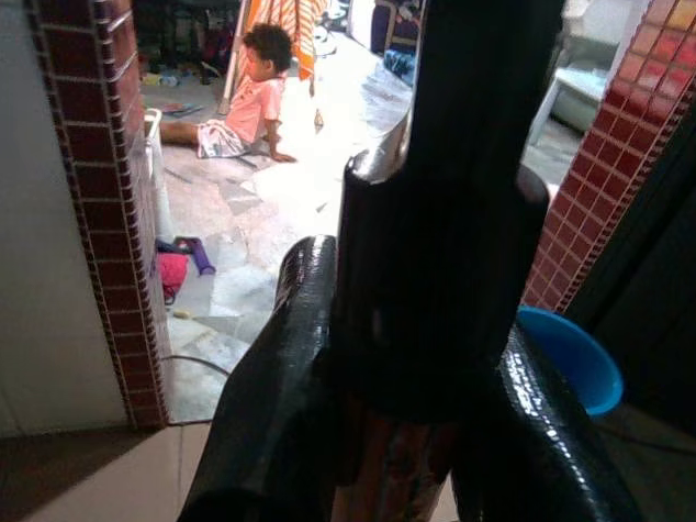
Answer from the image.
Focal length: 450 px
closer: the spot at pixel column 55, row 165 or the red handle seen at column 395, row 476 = red handle seen at column 395, row 476
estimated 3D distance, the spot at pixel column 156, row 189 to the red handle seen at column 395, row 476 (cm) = 129.3
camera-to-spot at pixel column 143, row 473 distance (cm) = 82.9
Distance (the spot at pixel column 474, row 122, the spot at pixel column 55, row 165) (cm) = 63.7
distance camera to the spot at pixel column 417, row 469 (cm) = 6.9
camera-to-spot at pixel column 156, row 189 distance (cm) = 122.5
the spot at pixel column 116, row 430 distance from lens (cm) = 88.2
